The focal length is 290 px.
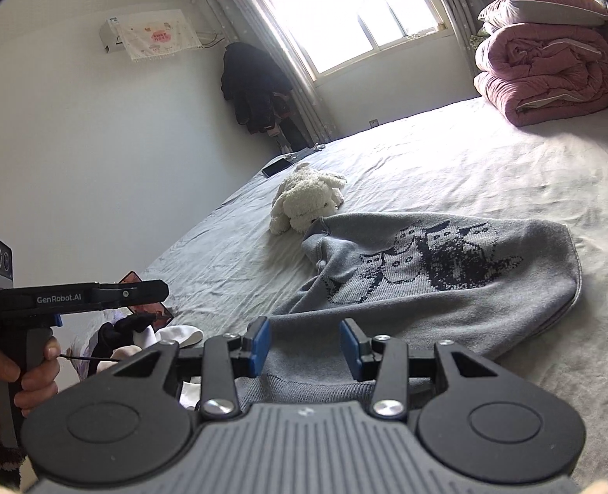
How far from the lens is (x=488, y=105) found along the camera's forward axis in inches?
36.47

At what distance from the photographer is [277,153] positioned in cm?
287.8

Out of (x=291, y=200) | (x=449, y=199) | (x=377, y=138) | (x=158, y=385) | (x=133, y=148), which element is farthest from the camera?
(x=133, y=148)

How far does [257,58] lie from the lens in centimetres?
230.6

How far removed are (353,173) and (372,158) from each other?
0.121 metres

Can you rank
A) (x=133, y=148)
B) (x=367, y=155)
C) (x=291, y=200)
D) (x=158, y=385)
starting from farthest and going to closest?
1. (x=133, y=148)
2. (x=367, y=155)
3. (x=291, y=200)
4. (x=158, y=385)

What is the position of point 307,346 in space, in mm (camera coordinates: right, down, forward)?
(5, 130, 365)

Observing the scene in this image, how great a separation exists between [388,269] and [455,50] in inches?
91.87

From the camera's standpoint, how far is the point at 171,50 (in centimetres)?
184.3

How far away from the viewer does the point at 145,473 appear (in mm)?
33

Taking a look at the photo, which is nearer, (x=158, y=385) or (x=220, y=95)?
(x=158, y=385)

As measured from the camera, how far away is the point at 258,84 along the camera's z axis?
234.1cm

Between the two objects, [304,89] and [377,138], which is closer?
[377,138]

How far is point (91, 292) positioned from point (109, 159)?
1972mm

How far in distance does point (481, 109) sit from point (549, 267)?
3.260 feet

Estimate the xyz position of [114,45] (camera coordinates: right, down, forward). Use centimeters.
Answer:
(-147.8, -159.5, 147.5)

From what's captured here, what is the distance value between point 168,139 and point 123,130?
386mm

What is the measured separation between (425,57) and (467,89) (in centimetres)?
43.7

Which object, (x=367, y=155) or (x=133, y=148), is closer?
(x=367, y=155)

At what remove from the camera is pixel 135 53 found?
61.91 inches

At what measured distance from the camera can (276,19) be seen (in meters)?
2.150

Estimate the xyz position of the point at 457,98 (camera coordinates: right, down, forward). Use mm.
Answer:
(1273, -1248, 1928)

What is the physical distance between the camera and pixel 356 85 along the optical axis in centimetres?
232.6
